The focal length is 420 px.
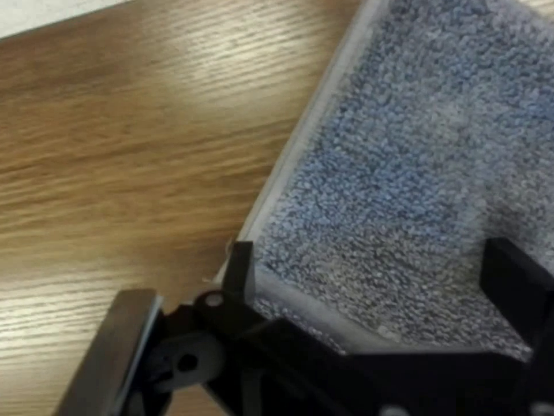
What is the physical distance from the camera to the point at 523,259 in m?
0.135

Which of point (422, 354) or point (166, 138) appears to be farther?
point (166, 138)

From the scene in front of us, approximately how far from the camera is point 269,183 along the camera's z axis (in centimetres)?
18.8

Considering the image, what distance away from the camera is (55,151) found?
0.737 ft

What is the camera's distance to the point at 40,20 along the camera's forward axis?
22.0 centimetres

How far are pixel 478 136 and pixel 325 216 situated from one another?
70mm

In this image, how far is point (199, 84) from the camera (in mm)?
200

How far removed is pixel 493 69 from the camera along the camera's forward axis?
16.5cm

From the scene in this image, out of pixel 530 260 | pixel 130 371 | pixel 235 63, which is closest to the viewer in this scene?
pixel 130 371

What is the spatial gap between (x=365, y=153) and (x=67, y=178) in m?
0.152

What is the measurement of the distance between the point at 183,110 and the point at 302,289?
10.1 centimetres

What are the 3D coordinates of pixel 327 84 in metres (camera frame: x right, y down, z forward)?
(0.022, -0.053, 0.179)

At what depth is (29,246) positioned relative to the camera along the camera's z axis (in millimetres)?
234

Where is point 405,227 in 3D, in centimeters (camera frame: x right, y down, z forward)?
(5.4, 0.8, 17.4)

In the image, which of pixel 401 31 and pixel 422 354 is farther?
pixel 401 31

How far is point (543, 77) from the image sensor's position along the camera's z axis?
0.161 metres

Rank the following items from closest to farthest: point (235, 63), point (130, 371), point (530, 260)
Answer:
point (130, 371) → point (530, 260) → point (235, 63)

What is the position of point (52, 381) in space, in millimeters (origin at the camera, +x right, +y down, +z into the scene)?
(-124, 96, 242)

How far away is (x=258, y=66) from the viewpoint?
193 millimetres

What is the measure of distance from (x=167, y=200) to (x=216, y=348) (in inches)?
4.51

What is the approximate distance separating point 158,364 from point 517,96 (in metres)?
0.161

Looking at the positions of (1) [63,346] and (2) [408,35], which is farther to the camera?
(1) [63,346]
